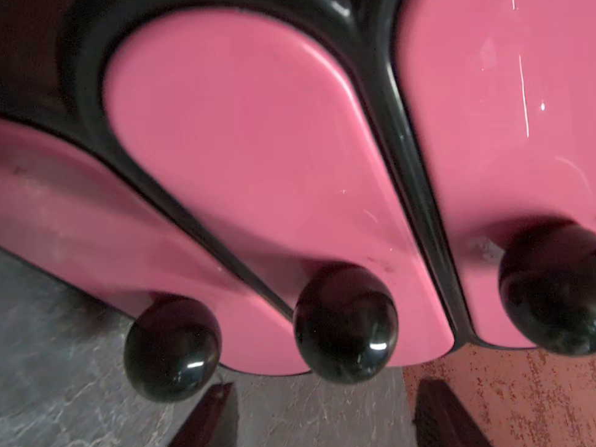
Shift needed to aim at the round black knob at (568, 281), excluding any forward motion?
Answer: Just 5.7 cm to the right and 2.1 cm up.
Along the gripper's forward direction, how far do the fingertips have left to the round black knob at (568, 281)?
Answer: Still 1.4 cm.
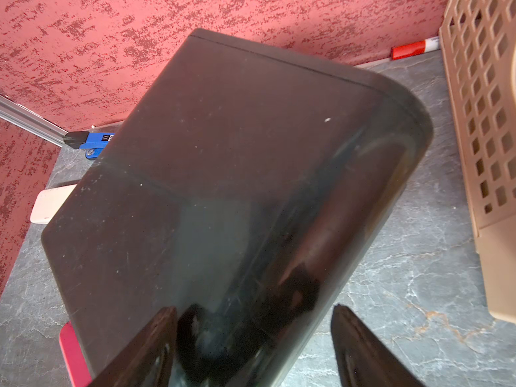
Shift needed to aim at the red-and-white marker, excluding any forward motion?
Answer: Just 22.9 cm to the right and 12.0 cm up.
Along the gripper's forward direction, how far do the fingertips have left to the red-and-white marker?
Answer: Still 28.5 cm.
